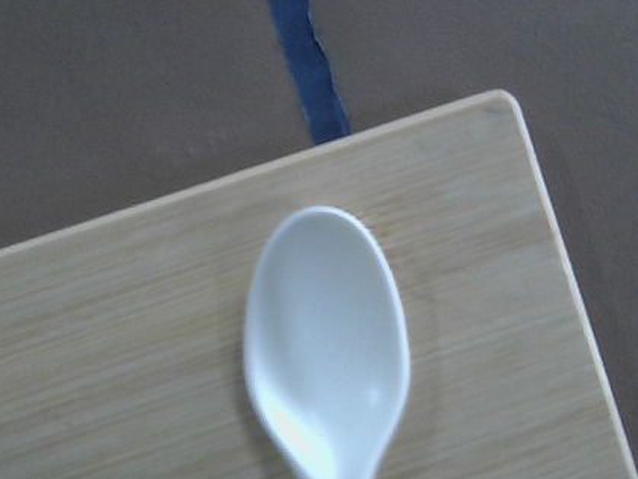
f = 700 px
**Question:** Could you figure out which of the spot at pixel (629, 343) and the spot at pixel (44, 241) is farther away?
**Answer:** the spot at pixel (629, 343)

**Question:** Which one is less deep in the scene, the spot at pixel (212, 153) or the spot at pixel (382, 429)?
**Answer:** the spot at pixel (382, 429)

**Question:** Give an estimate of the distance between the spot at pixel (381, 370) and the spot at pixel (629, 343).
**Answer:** approximately 6.9 cm

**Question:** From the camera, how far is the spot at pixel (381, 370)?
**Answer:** approximately 14.1 cm

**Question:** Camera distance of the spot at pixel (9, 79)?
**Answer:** approximately 16.1 cm

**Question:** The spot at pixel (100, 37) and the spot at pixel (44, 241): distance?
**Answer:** approximately 5.1 cm

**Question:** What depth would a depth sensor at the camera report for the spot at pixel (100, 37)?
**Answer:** approximately 16.3 cm

